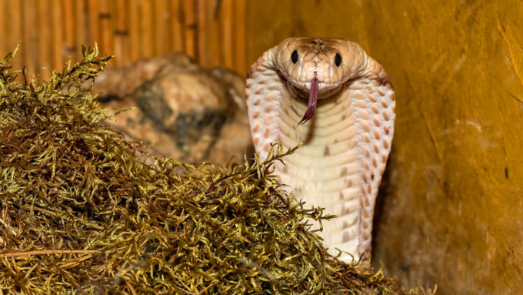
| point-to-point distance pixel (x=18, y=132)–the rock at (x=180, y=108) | 22.7 cm |
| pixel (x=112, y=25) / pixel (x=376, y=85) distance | 27.9 cm |
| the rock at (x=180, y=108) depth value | 47.8 cm |
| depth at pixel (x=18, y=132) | 25.4 cm |
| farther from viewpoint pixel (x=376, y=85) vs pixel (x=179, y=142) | pixel (x=179, y=142) |
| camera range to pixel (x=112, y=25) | 54.3 cm |
